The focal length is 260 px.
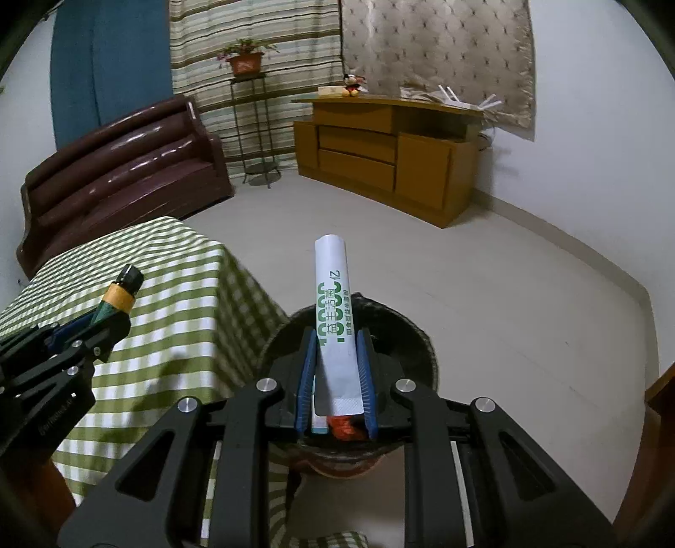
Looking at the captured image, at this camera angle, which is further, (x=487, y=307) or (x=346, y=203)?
(x=346, y=203)

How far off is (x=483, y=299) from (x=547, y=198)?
84.0 cm

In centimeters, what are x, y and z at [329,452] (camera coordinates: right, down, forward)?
(-0.8, 17.0, 20.4)

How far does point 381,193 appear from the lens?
146.6 cm

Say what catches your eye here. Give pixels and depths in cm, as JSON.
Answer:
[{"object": "black trash bin", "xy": [416, 337], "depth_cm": 29.9}]

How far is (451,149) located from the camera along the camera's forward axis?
1004 mm

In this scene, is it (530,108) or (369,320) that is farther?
(530,108)

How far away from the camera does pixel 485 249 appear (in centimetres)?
114.8

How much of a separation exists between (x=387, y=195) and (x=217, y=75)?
173.3 centimetres

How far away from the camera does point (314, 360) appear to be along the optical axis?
0.331 feet

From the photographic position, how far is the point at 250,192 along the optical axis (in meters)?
1.804

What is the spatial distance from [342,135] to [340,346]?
1578 millimetres

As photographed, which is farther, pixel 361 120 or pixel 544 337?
pixel 361 120

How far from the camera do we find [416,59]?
1.172 m

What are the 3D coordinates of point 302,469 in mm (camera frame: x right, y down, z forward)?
(-72, 398, 412)

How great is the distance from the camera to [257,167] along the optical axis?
1.893 metres

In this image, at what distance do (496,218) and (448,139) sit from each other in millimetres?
624

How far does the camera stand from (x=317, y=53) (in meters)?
1.537
